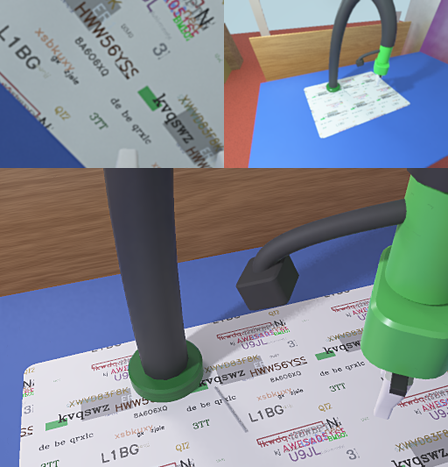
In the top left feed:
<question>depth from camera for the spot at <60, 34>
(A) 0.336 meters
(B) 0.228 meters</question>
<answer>B</answer>
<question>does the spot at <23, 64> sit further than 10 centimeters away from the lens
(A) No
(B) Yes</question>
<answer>B</answer>
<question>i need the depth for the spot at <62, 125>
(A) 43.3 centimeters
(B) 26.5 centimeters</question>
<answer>B</answer>
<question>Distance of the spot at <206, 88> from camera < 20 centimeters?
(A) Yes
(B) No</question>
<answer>B</answer>
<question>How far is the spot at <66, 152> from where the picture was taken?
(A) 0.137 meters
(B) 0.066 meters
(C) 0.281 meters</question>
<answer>C</answer>
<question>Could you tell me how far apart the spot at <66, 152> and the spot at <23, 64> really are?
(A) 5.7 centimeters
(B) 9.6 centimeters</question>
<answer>B</answer>
